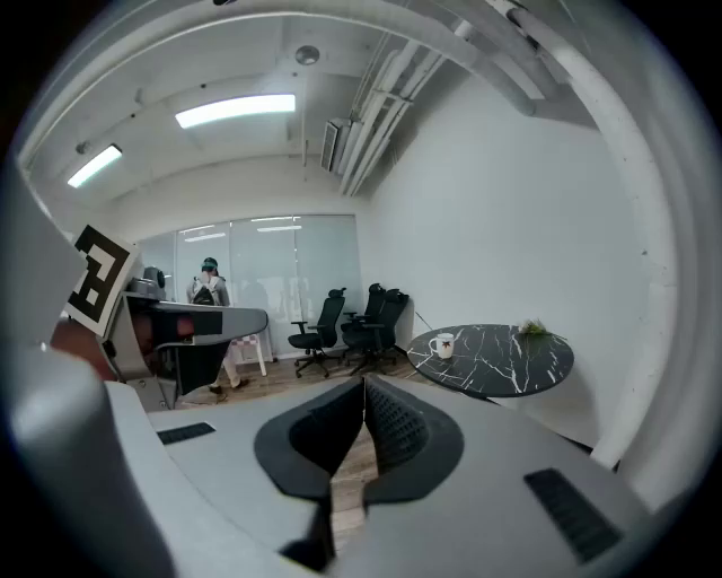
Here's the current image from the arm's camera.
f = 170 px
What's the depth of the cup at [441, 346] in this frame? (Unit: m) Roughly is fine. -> 0.7 m
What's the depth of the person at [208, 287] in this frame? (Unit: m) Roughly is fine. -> 1.6 m
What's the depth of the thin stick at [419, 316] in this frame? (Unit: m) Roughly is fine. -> 2.0 m
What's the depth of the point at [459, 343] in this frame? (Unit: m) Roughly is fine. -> 0.8 m
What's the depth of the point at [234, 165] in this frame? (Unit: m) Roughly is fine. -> 2.4 m
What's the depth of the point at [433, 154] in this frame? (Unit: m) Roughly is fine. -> 1.4 m
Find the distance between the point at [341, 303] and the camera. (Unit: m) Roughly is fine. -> 2.4 m
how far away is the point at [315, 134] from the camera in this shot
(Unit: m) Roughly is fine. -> 2.2 m
